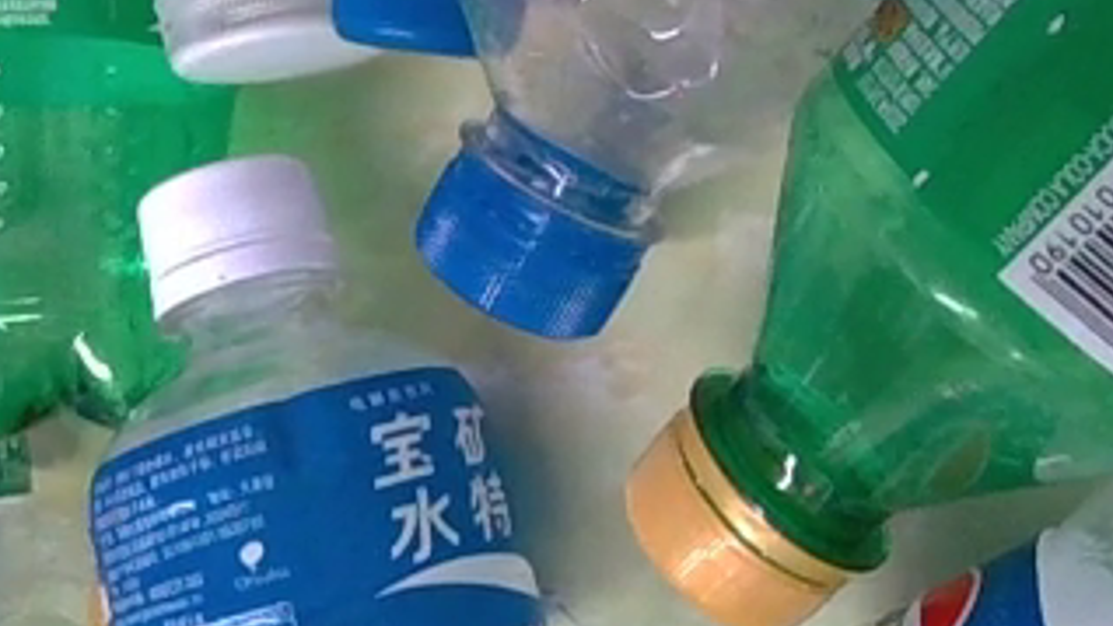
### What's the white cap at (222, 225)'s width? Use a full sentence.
To grasp the white cap at (222, 225), the gripper must open about 19 mm.

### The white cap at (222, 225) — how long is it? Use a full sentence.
The longest side of the white cap at (222, 225) is approximately 29 mm.

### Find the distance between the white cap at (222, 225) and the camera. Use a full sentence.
From the lens, the white cap at (222, 225) is about 217 mm away.

